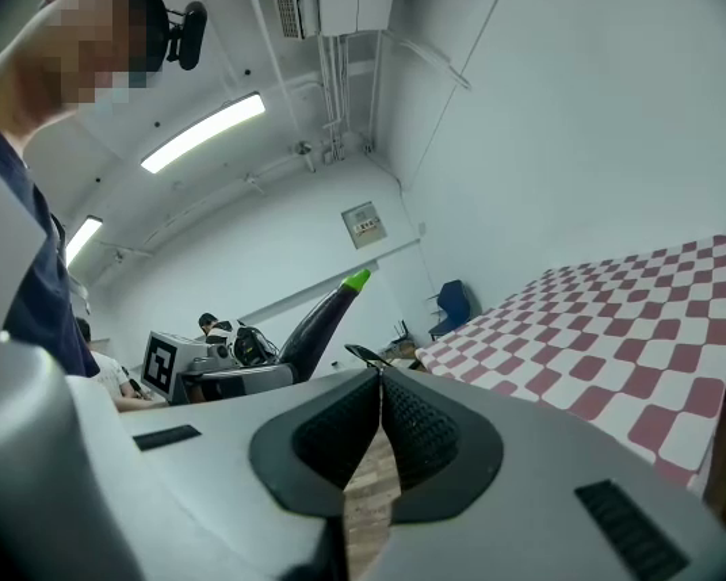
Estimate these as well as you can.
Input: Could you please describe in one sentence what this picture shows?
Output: A wide-angle view past a gripper's closed black fingers shows a white-walled room with people on the left, an eggplant held up in another gripper, and a checkered tablecloth on the right.
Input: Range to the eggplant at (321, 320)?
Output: Around 0.21 meters
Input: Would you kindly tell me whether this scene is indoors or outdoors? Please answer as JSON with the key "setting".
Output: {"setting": "indoors"}
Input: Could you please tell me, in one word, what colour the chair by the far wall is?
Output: Blue
